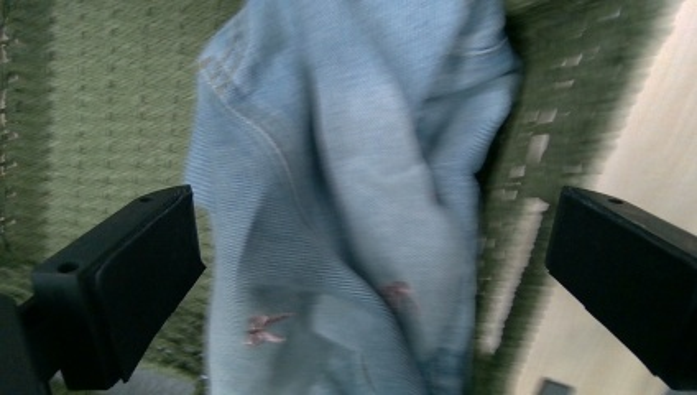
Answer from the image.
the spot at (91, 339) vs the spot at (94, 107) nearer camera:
the spot at (91, 339)
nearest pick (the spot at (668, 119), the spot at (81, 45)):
the spot at (668, 119)
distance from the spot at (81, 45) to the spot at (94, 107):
4.5 cm
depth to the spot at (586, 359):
24.6 cm
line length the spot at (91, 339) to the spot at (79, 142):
28.7 cm
